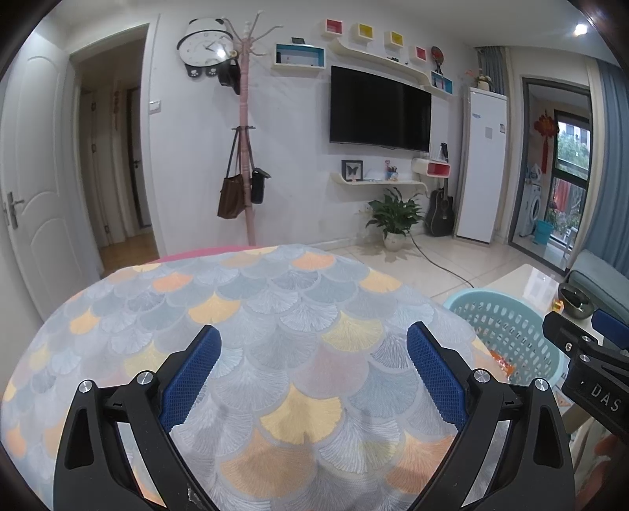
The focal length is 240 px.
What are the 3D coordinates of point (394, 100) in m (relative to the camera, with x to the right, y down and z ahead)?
(0.669, -1.331, 1.605)

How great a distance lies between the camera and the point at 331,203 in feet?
6.199

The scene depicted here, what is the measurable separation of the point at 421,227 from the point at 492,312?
215.2cm

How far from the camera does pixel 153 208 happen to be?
1387mm

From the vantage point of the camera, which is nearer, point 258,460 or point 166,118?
point 258,460

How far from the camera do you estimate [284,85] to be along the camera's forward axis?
1348 millimetres

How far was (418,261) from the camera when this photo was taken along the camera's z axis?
1871mm

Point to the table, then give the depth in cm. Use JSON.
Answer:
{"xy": [252, 299], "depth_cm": 26.0}

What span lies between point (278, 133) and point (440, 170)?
155.9 centimetres

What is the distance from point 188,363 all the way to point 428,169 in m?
2.341

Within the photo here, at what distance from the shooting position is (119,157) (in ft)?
6.548

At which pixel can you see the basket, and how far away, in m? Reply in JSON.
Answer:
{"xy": [507, 327], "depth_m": 0.376}

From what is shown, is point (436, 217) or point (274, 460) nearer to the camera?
point (274, 460)

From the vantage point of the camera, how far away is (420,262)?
6.093 ft

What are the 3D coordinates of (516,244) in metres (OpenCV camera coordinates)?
(2.491, -0.210, 2.210)

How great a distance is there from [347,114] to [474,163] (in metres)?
1.430

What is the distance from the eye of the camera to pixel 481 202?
6.725 ft

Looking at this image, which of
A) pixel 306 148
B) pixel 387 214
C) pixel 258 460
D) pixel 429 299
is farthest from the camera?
pixel 387 214

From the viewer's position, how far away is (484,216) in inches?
82.51
